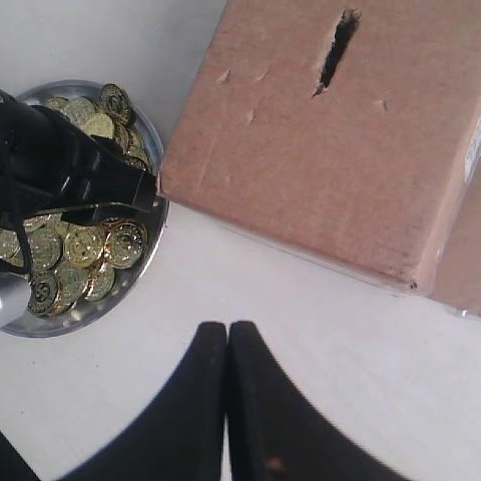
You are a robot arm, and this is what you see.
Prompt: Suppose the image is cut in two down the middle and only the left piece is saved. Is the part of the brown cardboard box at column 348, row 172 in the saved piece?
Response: no

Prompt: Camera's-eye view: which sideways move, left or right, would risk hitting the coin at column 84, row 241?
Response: left

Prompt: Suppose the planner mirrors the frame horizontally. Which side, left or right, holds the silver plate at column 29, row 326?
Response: right

